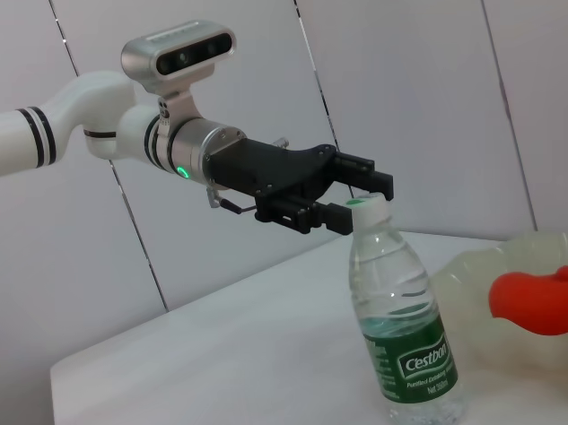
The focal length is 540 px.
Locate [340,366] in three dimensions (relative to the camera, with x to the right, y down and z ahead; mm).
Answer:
(57, 154, 544)

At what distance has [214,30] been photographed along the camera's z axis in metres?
0.426

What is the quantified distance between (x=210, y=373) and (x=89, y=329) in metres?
0.341

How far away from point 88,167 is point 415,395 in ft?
2.143

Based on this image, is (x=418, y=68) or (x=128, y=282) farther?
(x=128, y=282)

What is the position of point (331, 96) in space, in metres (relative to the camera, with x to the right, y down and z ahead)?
(0.088, -0.214, 1.001)

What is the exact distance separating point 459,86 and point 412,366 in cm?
46.9

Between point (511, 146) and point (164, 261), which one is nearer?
point (511, 146)

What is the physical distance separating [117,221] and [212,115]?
0.238 m

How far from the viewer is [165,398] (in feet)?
1.958

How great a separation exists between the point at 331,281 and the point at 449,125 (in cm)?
28.2

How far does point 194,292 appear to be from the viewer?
0.948m

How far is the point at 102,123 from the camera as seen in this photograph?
0.508 meters

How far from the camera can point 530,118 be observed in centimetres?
65.5

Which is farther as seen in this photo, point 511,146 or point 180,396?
point 511,146

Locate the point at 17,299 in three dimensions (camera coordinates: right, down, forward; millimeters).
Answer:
(-403, 131, 834)

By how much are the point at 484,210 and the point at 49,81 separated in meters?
0.671

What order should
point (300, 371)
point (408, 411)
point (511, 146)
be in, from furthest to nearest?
point (511, 146) → point (300, 371) → point (408, 411)

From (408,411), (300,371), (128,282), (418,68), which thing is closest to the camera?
(408,411)

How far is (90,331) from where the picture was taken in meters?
0.879

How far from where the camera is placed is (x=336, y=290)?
2.509ft

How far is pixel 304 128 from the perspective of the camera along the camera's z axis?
3.319 ft

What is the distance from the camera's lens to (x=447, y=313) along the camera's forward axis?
529 millimetres
